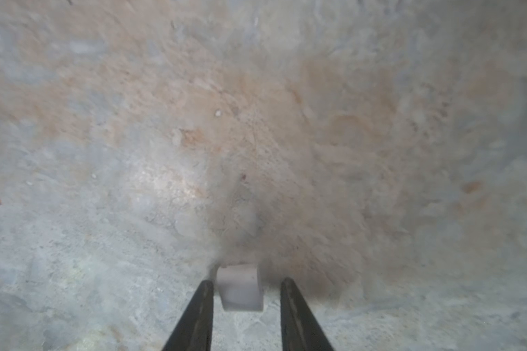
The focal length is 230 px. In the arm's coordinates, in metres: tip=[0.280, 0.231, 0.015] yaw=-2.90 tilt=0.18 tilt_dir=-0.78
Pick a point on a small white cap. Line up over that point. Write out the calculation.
Small white cap: at (240, 287)
Going straight down, the gripper lands at: (248, 289)
Gap right in the image ≈ -0.002 m
Gap up in the image ≈ 0.004 m
Image right, in the arm's axes = (cos(yaw), sin(yaw)) = (cos(-2.90), sin(-2.90)) = (-0.971, -0.239)
Image up, in the arm's axes = (-sin(yaw), cos(yaw)) = (0.239, -0.971)
Move = gap right × image right + gap up × image up = -0.002 × (-0.971, -0.239) + 0.004 × (0.239, -0.971) = (0.003, -0.003) m
Target = tip + move = (0.280, 0.231) + (0.003, -0.003) = (0.283, 0.228) m
Length of the move = √(0.003² + (-0.003)²) = 0.004 m
Lined up before moving (within 0.02 m)? 0.004 < 0.02, so yes
